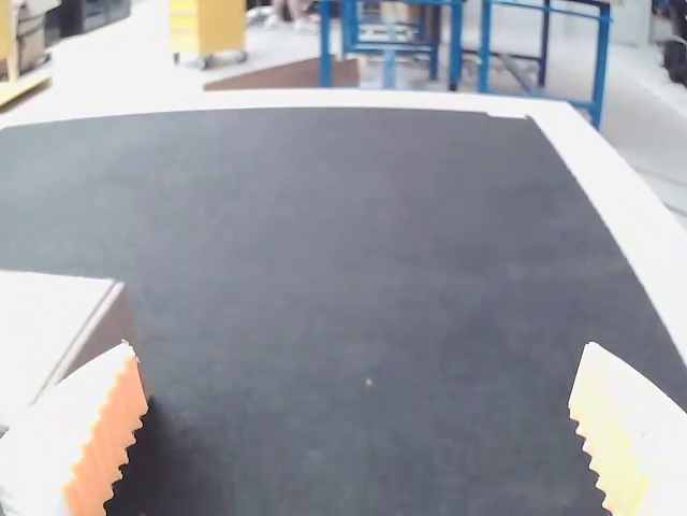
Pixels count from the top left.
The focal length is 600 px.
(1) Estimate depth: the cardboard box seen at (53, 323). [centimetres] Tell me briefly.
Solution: 28.3cm or so.
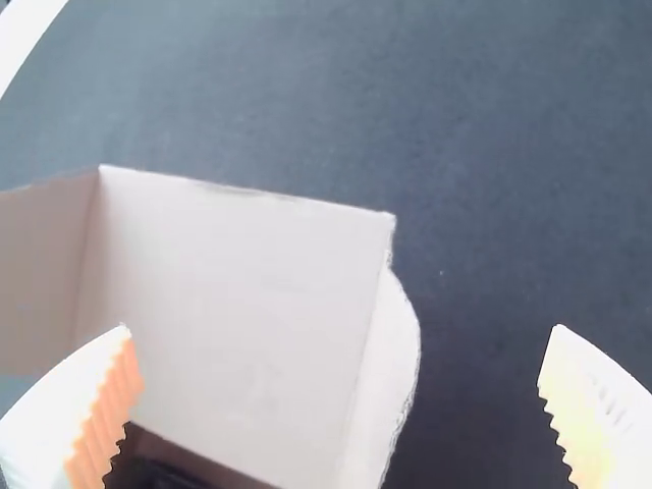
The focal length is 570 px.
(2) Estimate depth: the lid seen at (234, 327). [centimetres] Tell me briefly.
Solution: 23.5cm or so.
